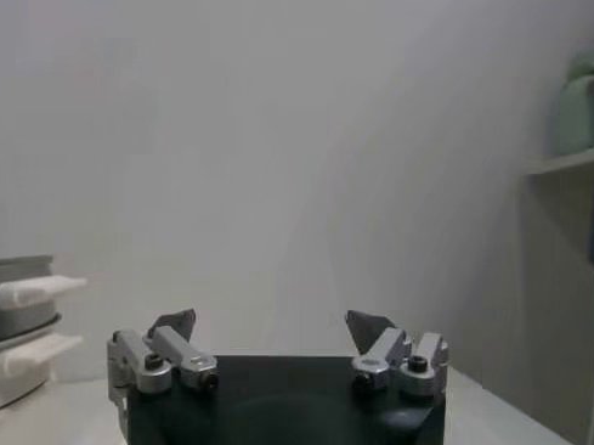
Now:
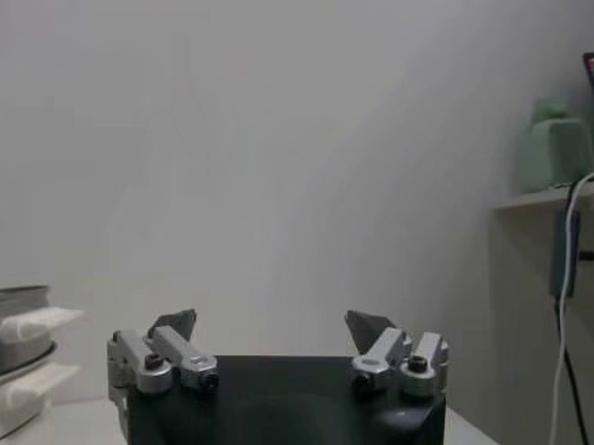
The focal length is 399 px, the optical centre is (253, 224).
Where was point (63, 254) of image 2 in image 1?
[75, 233]
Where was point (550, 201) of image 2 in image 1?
[591, 161]
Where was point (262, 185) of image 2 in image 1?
[276, 157]
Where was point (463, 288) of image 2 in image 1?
[492, 261]
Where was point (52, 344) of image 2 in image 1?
[56, 315]
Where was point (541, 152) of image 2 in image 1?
[577, 112]
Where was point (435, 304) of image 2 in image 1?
[461, 278]
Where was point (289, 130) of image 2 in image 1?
[302, 99]
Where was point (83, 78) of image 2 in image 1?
[89, 53]
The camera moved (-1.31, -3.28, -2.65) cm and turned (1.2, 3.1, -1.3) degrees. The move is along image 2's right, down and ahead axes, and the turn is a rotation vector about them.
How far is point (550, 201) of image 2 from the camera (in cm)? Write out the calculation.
Same point in image 1: (591, 161)
Lens distortion: small
Without the rotation = (591, 161) rotated by (-1.2, -3.1, 1.3) degrees = (556, 179)
Shift in y = 179 - 201 = -22 px
Pixels from centre = 179 - 224 = -45 px
Depth = (focal length × move down - pixels from centre × move ahead) / shift = (399 × (-3.28) - (-45) × (-2.65)) / (-22) = (-1308.72 - 119.25) / (-22) = -1427.97 / (-22) = 64.9 cm
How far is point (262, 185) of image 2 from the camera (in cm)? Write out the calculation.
Same point in image 1: (276, 157)
Lens distortion: small
Without the rotation = (276, 157) rotated by (-1.2, -3.1, 1.3) degrees = (256, 166)
Shift in y = 166 - 185 = -19 px
Pixels from centre = 166 - 224 = -58 px
Depth = (focal length × move down - pixels from centre × move ahead) / shift = (399 × (-3.28) - (-58) × (-2.65)) / (-19) = (-1308.72 - 153.7) / (-19) = -1462.42 / (-19) = 77.0 cm
